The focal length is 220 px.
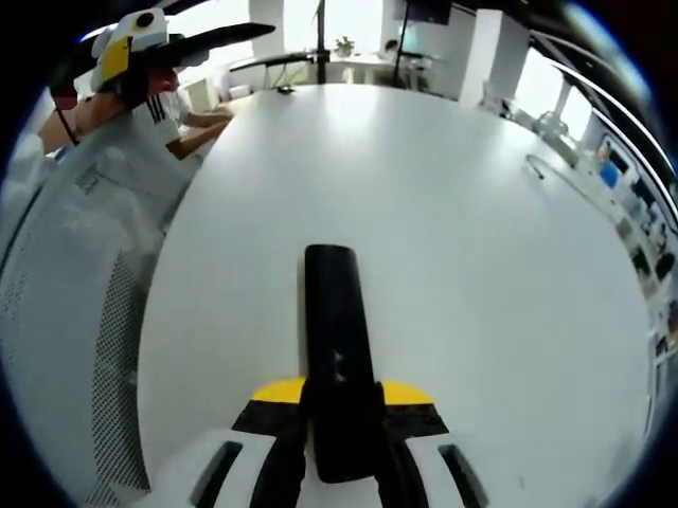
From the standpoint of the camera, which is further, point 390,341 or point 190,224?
point 190,224

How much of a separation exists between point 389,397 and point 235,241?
0.166 meters

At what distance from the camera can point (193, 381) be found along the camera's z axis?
118mm

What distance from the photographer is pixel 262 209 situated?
0.200m

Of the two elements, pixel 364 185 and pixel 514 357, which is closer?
pixel 514 357

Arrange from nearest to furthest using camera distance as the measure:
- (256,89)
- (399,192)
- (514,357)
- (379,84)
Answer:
(514,357) < (399,192) < (379,84) < (256,89)

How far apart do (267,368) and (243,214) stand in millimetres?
143

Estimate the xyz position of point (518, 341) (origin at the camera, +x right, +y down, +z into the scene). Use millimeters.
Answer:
(150, 57, 137)

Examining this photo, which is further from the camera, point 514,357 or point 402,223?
point 402,223

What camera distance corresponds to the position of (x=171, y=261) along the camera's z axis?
0.166 m

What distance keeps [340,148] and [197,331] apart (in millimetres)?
264

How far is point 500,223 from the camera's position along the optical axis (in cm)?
20.7

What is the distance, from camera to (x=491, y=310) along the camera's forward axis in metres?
0.152

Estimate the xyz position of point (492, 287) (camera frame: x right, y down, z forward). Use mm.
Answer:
(134, 12, 163)

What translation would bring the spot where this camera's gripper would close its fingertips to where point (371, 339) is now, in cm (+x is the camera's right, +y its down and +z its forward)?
(1.0, -1.2, 1.4)

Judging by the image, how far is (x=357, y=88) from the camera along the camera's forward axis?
486mm

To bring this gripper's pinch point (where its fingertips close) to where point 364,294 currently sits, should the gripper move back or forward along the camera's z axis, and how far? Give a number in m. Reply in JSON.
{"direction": "forward", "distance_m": 0.030}

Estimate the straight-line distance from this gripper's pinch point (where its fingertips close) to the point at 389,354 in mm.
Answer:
23

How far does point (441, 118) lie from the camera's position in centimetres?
38.8

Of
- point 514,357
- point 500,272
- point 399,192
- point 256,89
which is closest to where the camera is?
point 514,357

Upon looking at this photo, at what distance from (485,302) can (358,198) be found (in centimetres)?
15.1

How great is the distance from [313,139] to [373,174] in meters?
0.118

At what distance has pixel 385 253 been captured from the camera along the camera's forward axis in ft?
0.581

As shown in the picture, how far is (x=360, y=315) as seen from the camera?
127mm

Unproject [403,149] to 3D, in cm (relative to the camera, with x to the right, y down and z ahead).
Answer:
(9.0, -17.4, 27.3)

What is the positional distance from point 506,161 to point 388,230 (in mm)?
360

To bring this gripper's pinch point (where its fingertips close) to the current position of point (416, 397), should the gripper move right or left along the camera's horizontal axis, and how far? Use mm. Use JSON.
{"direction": "right", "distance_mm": 23}
